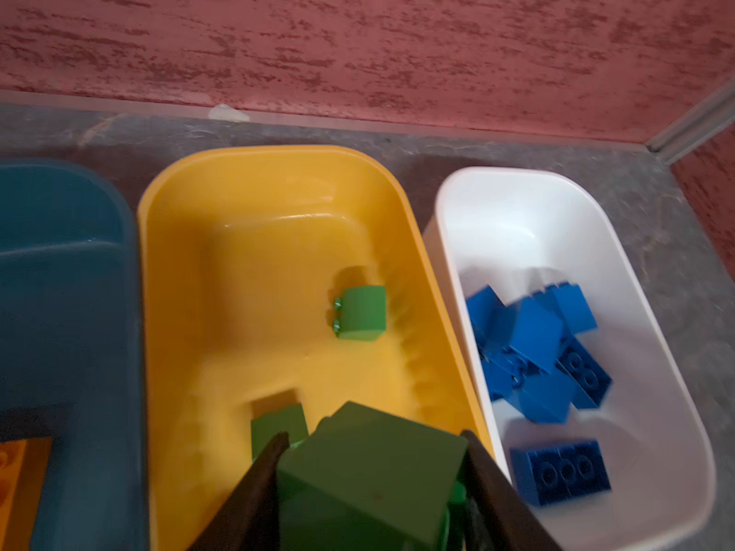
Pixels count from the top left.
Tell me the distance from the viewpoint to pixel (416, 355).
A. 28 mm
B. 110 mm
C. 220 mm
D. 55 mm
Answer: C
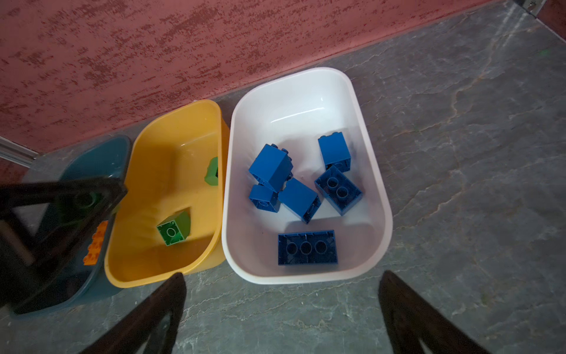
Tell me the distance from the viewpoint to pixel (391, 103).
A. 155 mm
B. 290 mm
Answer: B
